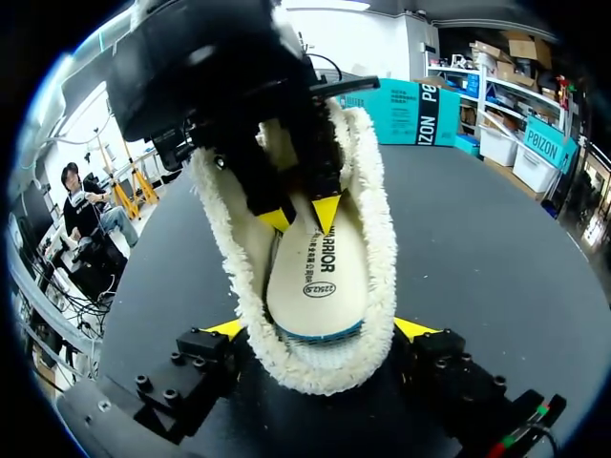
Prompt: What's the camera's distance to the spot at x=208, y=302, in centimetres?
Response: 13.3 centimetres

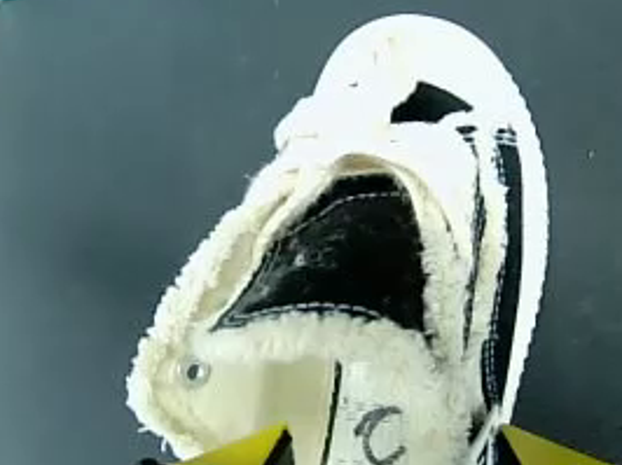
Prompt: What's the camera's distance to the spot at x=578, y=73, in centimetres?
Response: 19.6 centimetres

